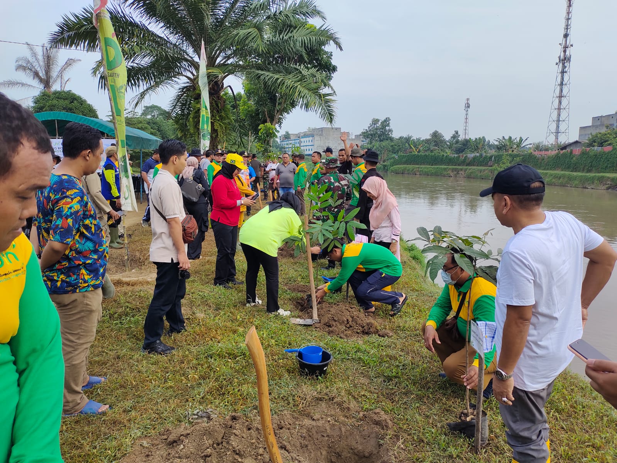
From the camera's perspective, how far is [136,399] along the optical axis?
285 cm

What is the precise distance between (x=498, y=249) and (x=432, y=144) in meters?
64.5

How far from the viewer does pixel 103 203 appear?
186 inches

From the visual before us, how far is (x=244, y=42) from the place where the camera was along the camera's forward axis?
898 cm

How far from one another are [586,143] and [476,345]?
41.1m

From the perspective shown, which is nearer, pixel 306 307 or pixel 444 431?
pixel 444 431

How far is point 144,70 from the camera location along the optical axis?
9.79m

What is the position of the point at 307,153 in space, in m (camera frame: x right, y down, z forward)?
(-0.17, -11.62, 56.88)

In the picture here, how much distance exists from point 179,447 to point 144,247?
18.3 feet

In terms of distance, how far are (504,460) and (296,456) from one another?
1.29 meters

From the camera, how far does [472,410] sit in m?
2.80

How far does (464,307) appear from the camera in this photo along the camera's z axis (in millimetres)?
2984

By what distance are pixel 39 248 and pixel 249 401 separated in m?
1.89

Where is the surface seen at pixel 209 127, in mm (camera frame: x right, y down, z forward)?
(-1773, -1866, 6836)

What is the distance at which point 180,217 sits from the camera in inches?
131

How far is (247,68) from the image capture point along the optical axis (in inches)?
403

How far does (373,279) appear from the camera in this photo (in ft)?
15.2

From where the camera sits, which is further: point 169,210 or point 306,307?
point 306,307

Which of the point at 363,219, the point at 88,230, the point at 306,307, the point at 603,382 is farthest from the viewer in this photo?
the point at 363,219

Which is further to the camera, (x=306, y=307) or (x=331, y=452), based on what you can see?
(x=306, y=307)

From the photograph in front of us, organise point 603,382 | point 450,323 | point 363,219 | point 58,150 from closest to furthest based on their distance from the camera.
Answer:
point 603,382
point 450,323
point 363,219
point 58,150

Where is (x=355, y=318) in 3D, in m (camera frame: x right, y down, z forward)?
(0.54, 1.00, 4.41)

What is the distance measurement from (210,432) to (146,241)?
19.8 feet
